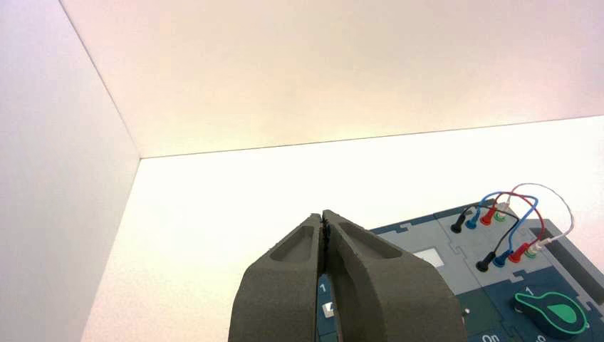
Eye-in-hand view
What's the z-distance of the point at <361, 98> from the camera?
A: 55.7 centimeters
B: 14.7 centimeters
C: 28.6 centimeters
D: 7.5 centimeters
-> A
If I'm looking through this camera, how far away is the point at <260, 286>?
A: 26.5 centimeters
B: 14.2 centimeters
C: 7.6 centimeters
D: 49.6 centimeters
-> C
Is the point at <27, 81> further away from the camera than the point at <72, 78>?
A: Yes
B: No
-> B
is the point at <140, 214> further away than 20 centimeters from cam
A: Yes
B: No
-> A
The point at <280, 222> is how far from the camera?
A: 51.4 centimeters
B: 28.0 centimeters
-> A
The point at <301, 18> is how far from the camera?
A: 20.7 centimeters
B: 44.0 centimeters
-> B
